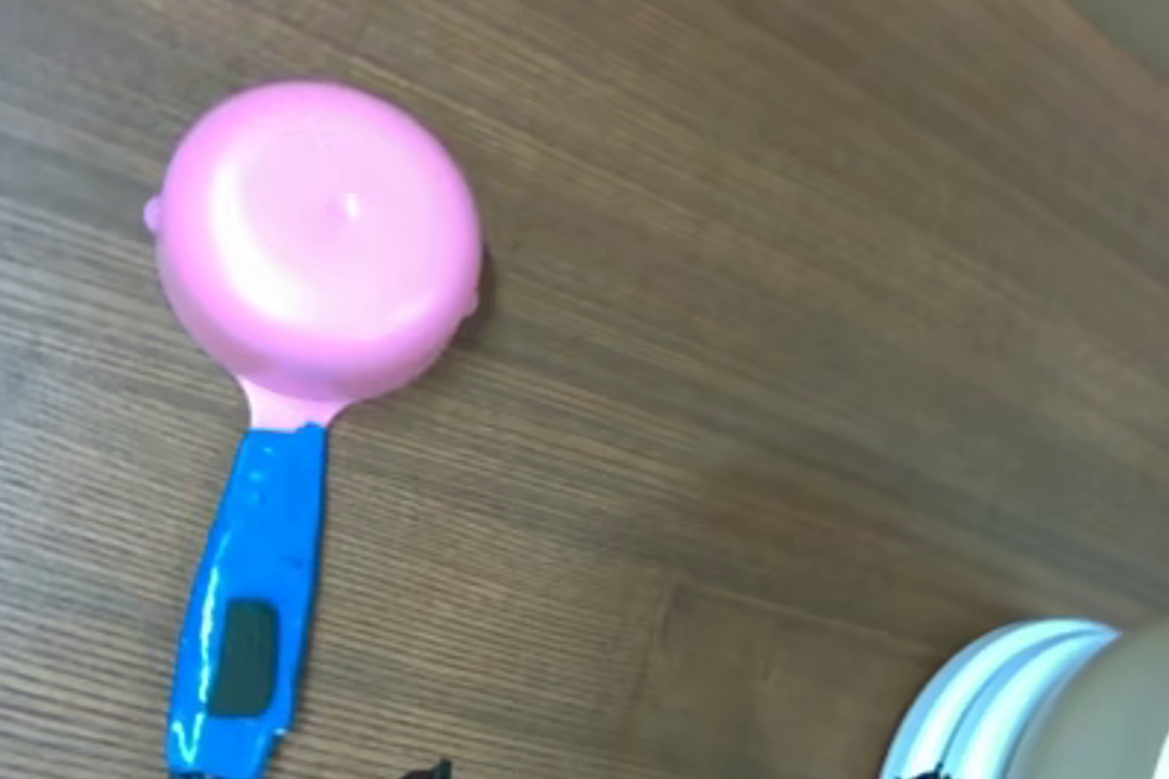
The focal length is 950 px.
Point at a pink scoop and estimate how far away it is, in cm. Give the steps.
Location: (312, 221)
Opposite edges: (244, 95), (390, 389)
Size in pixels = √((390 − 244)² + (389 − 95)²) = 328 px
Actual size ≈ 7.1 cm
Distance from the camera = focal length × actual size / size in pixels = 950 × 7.1 / 328 = 20.6 cm
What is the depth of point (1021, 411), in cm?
34.6
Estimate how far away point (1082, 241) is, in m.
0.37
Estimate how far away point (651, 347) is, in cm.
28.0
